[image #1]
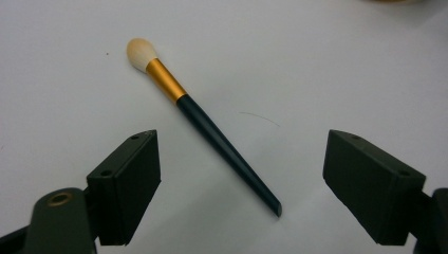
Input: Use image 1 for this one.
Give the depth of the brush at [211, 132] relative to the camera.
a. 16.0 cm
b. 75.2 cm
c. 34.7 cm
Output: a.
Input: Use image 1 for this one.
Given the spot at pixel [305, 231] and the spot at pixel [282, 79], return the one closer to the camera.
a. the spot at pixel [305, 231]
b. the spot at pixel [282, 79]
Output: a.
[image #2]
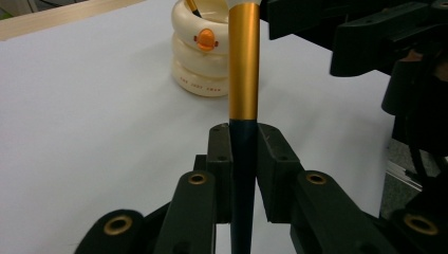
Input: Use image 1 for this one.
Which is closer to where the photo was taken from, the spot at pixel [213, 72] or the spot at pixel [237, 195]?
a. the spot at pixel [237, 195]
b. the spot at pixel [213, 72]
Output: a.
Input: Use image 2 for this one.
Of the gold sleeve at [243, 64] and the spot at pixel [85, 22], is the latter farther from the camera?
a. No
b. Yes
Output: b.
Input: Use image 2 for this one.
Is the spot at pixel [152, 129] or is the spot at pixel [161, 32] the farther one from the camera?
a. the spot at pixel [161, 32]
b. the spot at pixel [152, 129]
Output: a.
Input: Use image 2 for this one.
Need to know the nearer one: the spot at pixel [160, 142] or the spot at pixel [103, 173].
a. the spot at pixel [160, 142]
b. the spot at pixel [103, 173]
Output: b.
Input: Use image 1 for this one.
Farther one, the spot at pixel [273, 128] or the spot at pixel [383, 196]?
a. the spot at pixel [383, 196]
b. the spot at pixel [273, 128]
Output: b.
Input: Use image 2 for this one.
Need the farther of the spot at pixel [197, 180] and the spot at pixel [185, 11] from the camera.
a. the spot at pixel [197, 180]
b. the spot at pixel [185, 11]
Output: b.
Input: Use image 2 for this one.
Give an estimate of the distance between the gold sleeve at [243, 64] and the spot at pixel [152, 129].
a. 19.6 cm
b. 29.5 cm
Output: a.
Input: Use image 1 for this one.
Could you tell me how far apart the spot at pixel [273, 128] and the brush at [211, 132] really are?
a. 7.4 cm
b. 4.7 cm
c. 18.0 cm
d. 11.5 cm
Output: b.
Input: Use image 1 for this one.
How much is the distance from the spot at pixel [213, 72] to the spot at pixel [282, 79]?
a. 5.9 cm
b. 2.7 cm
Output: a.
